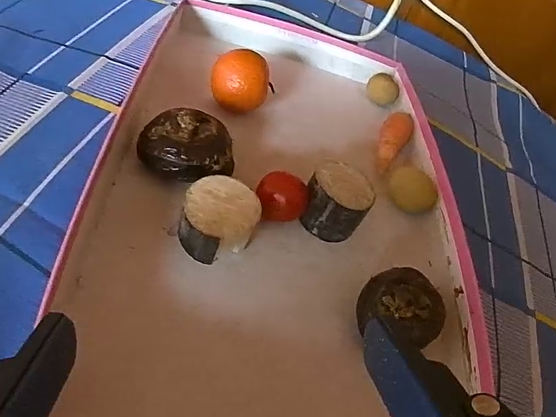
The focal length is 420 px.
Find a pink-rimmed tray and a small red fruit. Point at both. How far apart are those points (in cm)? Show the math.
Pink-rimmed tray: pixel (230, 367), depth ≈ 15.8 cm
Small red fruit: pixel (283, 195), depth ≈ 19.4 cm
Offset in the image plane ≈ 7.4 cm
Depth offset = 19.4 - 15.8 = 3.6 cm
Straight-line distance = sqrt(offset in the image plane^2 + depth offset^2) = sqrt(7.4^2 + 3.6^2) = 8.2 cm
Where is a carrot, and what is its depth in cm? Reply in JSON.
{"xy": [396, 128], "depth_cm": 26.3}
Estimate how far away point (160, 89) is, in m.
0.253
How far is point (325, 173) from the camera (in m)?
0.202
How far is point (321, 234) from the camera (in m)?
0.206
